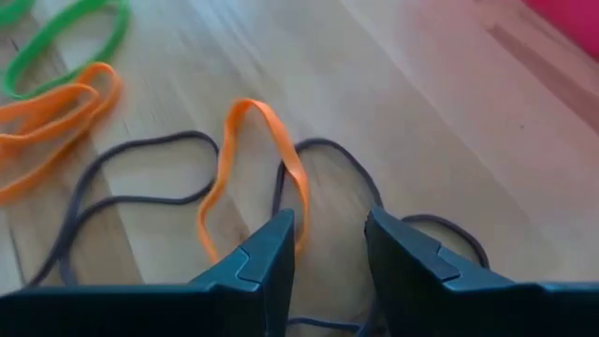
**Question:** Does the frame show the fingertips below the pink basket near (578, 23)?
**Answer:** Yes.

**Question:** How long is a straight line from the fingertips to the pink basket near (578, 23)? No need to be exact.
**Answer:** My estimate: 129 mm.

